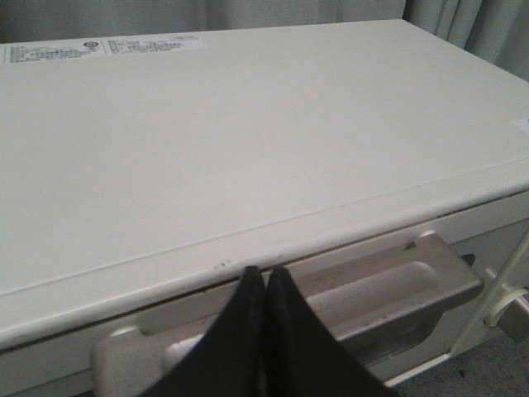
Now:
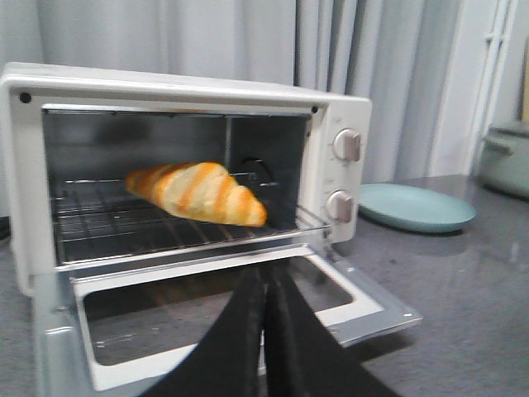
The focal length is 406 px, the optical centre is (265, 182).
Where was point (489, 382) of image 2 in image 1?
out of view
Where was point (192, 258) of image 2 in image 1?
out of view
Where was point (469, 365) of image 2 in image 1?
out of view
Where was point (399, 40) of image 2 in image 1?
out of view
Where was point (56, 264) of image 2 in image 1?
out of view
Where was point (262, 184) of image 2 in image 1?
hidden
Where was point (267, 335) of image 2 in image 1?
on the gripper
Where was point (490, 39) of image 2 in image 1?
out of view
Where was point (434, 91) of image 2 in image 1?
out of view
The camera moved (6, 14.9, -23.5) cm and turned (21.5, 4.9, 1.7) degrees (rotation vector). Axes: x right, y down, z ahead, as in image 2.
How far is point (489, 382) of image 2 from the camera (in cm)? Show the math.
Same point in image 1: out of view, so can't triangulate
Depth by eye ≈ 32.6 cm
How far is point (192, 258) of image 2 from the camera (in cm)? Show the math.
Same point in image 1: out of view, so can't triangulate
Depth by eye ≈ 40.2 cm
